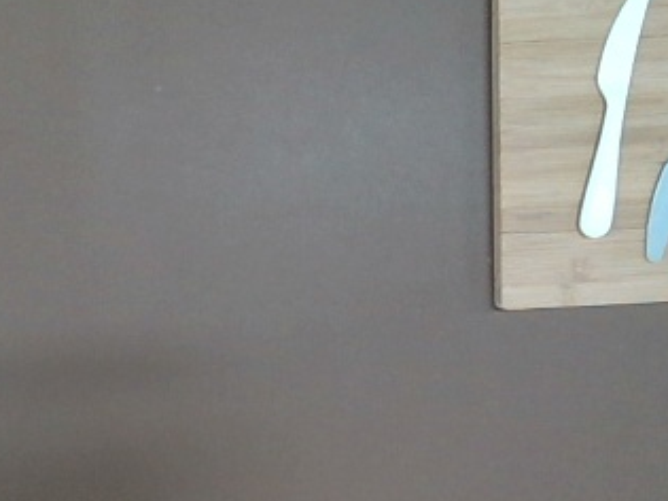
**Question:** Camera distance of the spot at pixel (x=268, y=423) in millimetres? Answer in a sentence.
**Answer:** In camera coordinates, the spot at pixel (x=268, y=423) has a depth of 611 mm.

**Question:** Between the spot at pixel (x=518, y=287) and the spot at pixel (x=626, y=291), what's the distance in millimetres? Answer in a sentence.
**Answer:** In the real scene, the spot at pixel (x=518, y=287) and the spot at pixel (x=626, y=291) are separated by 80 mm, point to point.

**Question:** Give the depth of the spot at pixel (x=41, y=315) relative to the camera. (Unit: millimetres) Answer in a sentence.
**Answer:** From the lens, the spot at pixel (x=41, y=315) is about 585 mm away.

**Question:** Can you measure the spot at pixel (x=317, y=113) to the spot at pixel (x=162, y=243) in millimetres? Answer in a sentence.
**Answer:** From the spot at pixel (x=317, y=113) to the spot at pixel (x=162, y=243) it is 145 mm.

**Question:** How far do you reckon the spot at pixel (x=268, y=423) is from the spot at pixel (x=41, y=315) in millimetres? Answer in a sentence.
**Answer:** Measured point to point, the spot at pixel (x=268, y=423) and the spot at pixel (x=41, y=315) are 188 mm apart.

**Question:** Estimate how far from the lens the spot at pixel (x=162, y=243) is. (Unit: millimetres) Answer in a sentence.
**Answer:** The range from the camera to the spot at pixel (x=162, y=243) is 597 mm.

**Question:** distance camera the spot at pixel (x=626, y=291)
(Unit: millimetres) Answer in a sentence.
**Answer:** By my estimate, the spot at pixel (x=626, y=291) is 634 mm from the camera.

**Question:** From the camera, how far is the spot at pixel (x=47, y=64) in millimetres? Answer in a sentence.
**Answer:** The z-distance from the camera to the spot at pixel (x=47, y=64) is 583 mm.

